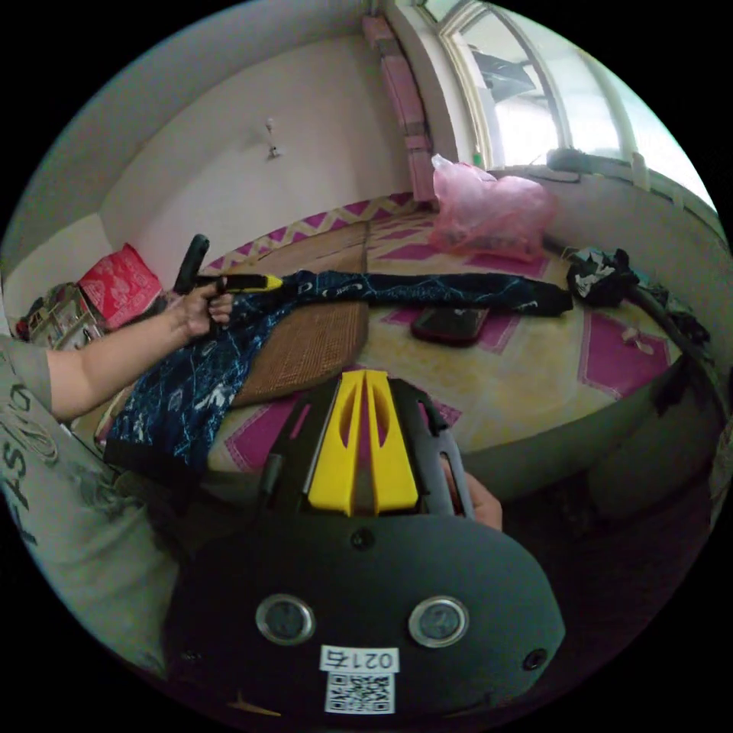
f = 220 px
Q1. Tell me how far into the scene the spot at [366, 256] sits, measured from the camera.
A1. 30.6in.

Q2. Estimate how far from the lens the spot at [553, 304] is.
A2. 11.5in.

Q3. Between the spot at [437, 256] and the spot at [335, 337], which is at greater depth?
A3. The spot at [437, 256].

